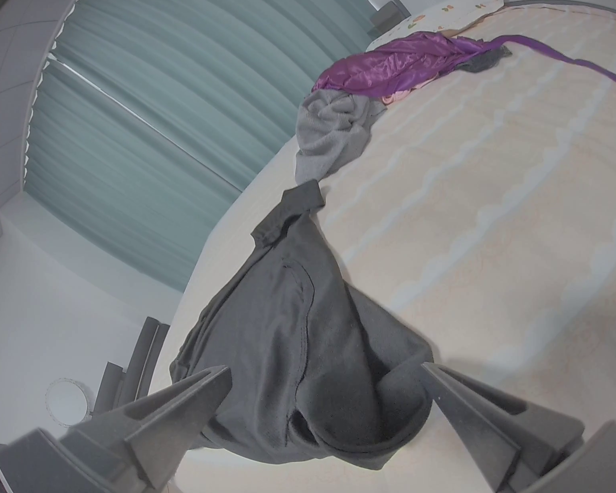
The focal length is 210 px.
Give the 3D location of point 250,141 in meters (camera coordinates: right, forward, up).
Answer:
(-0.436, 1.463, 0.792)

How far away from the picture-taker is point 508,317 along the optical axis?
0.257 feet

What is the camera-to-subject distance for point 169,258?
2056 millimetres

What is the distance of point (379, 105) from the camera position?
367 millimetres

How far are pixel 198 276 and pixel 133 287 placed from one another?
1.884m

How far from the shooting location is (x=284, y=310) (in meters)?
0.220

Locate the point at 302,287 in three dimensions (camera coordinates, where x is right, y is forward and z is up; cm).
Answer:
(-0.6, 22.1, -4.4)

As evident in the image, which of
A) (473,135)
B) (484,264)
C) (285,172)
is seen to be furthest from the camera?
(285,172)

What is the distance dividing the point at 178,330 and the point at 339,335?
2.600 ft

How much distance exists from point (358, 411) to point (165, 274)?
273.0 centimetres

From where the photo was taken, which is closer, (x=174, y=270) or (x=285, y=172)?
(x=285, y=172)

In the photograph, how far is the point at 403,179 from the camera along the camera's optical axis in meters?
0.208

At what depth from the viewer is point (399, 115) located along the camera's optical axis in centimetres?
30.8

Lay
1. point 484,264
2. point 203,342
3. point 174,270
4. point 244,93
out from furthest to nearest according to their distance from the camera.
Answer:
point 174,270 → point 244,93 → point 203,342 → point 484,264

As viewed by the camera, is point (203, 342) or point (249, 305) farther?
point (203, 342)

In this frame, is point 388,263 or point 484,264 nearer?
point 484,264

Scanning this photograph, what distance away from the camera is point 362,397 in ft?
0.315

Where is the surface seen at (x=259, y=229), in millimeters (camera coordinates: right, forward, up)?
(-86, 367, 30)

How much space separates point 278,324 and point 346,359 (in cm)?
10.6

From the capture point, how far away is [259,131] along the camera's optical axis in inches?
56.16

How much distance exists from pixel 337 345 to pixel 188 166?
6.045 ft

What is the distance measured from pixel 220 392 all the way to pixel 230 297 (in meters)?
0.331

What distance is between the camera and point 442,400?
59mm
